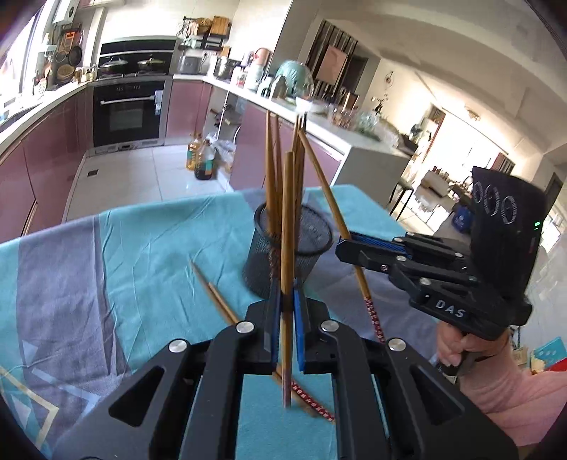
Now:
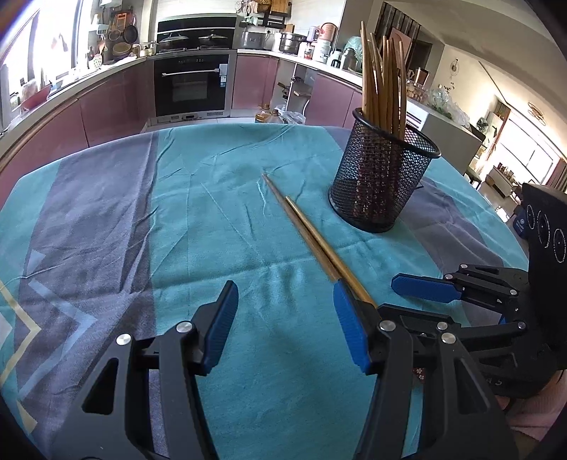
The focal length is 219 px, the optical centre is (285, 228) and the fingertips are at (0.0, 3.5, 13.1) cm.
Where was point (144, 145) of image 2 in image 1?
[88, 233]
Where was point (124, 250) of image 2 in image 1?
[102, 343]
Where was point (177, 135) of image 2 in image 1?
[115, 221]
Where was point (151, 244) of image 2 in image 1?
[119, 337]
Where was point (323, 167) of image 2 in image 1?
[239, 243]
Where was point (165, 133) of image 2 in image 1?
[104, 219]
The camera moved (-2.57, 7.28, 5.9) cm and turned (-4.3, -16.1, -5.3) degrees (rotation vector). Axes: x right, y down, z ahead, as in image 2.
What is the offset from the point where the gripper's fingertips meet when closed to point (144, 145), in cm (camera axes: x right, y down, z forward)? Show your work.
Same point in image 1: (88, 233)
Lens distortion: too large to triangulate
Depth ≈ 22.3 cm
Right of the camera ≈ -18.1 cm
Down from the camera ≈ -10.8 cm
Offset = (right, down, depth) - fingertips = (-18.1, -10.8, 22.3) - (0.0, 3.5, 13.1) = (-18.1, -14.3, 9.2) cm
Between the fingers? no
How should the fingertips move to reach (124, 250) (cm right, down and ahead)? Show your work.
Same point in image 1: (102, 343)
Lens distortion: too large to triangulate
Depth ≈ 13.8 cm
Right of the camera ≈ -12.7 cm
Down from the camera ≈ 1.7 cm
Offset = (right, down, depth) - fingertips = (-12.7, 1.7, 13.8) - (0.0, 3.5, 13.1) = (-12.7, -1.8, 0.7) cm
Between the fingers? no
